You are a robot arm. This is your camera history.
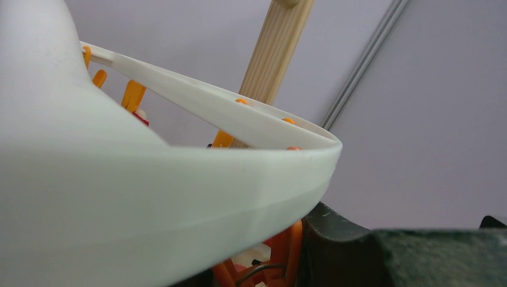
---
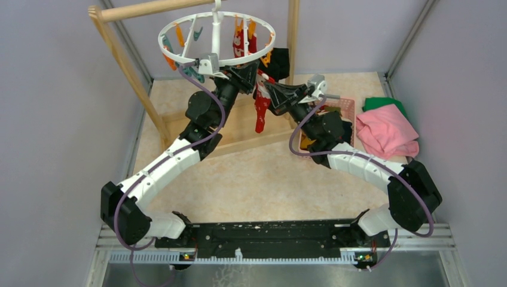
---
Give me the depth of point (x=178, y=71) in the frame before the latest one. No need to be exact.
roughly 53cm
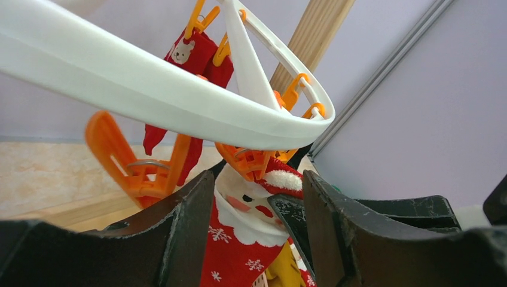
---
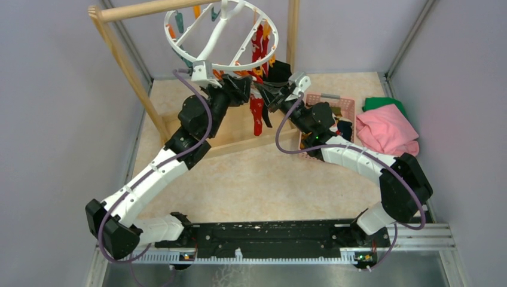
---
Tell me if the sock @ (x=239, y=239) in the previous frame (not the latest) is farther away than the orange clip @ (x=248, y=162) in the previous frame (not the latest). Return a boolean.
true
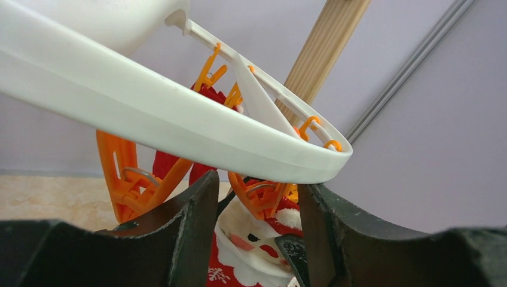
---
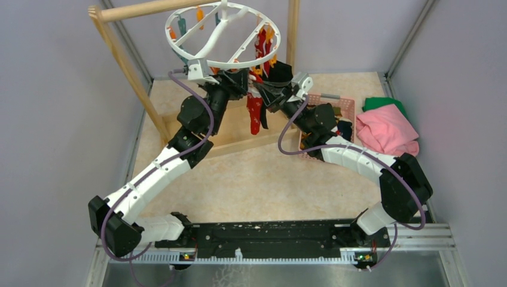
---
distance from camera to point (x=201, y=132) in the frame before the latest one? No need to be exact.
roughly 8cm
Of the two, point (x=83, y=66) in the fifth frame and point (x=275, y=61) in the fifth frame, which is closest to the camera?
point (x=83, y=66) in the fifth frame
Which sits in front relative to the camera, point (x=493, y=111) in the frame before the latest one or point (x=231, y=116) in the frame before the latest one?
point (x=231, y=116) in the frame before the latest one
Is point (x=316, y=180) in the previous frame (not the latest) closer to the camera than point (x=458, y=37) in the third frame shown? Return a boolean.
true
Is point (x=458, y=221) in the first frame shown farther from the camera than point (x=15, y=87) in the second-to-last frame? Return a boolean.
true
